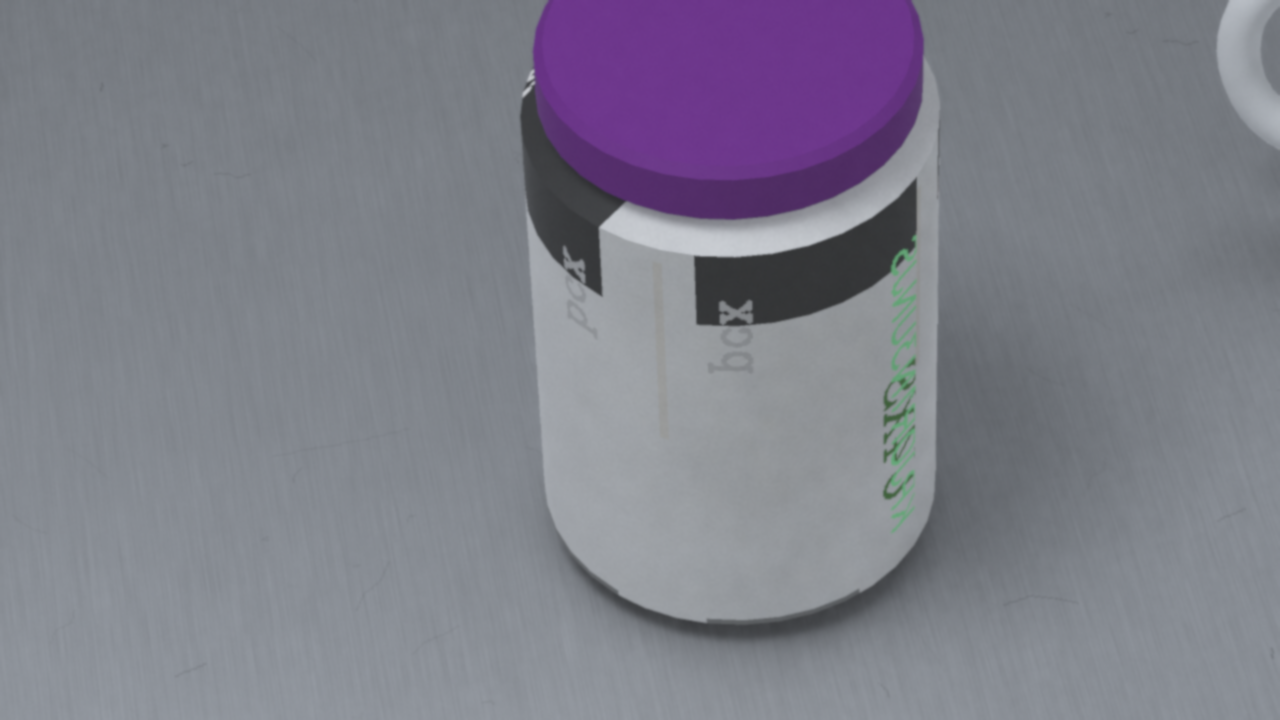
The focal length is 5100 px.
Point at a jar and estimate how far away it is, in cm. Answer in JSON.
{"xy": [734, 295], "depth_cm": 103.6}
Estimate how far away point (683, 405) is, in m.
1.061
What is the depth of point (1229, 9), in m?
1.159
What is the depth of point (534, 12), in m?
1.259
